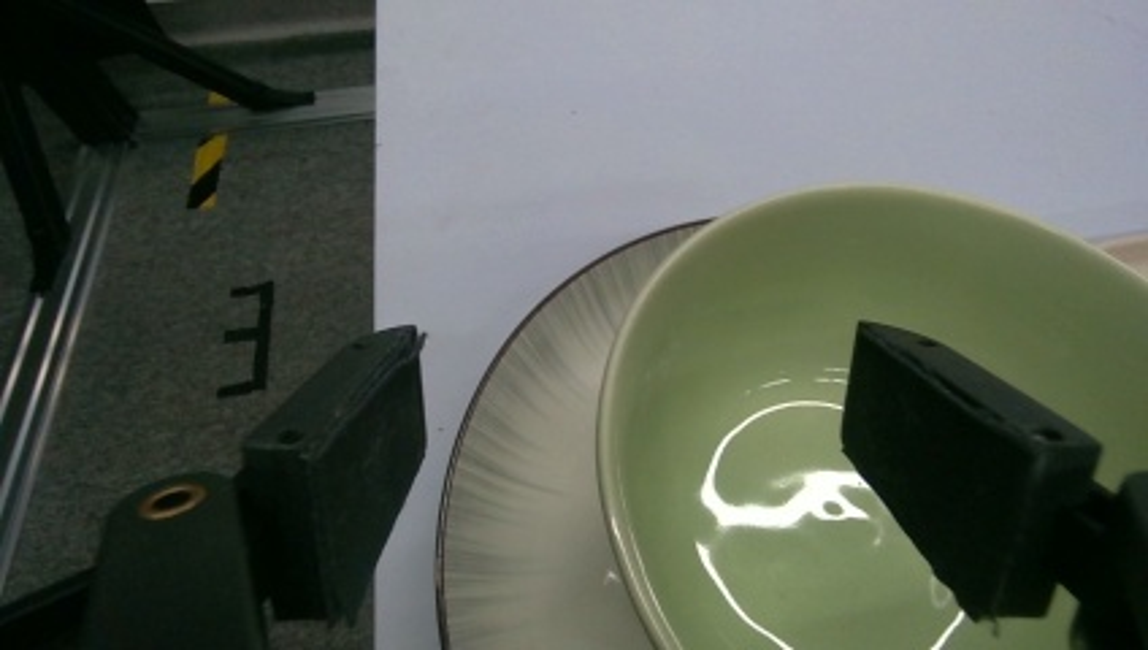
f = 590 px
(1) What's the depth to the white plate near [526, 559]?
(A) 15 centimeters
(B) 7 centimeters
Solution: (A) 15 centimeters
